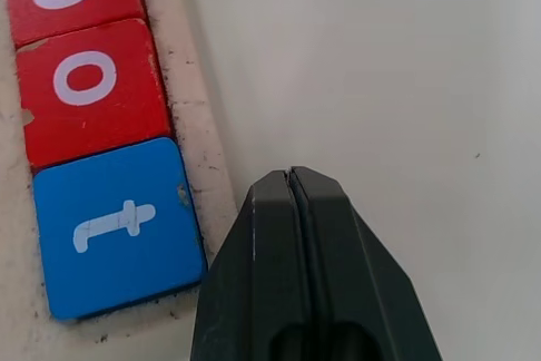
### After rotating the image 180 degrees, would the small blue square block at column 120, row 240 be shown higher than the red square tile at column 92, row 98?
yes

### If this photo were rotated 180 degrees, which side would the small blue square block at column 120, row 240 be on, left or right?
right

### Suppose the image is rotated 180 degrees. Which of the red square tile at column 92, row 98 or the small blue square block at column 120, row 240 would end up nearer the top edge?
the small blue square block

